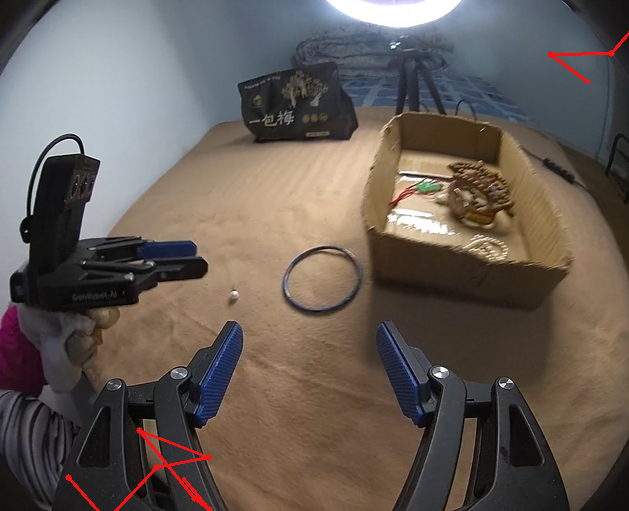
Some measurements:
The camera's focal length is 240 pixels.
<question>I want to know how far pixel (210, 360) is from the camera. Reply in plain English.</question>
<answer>The camera is 8.2 centimeters from pixel (210, 360).</answer>
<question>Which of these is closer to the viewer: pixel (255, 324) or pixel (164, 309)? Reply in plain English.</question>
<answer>That's pixel (255, 324).</answer>
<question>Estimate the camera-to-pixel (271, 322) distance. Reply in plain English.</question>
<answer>Estimated at 20.1 centimeters.</answer>
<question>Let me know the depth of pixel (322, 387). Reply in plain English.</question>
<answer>It's 15.7 centimeters away.</answer>
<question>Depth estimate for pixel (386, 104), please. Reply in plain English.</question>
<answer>Maybe 55.2 centimeters.</answer>
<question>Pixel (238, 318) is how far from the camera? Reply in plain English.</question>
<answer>Its depth is about 21.1 centimeters.</answer>
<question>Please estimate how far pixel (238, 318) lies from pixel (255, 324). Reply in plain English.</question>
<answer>Straight line: 2.1 centimeters.</answer>
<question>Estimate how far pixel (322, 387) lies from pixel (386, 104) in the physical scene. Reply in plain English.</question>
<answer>I get 69.3 centimeters.</answer>
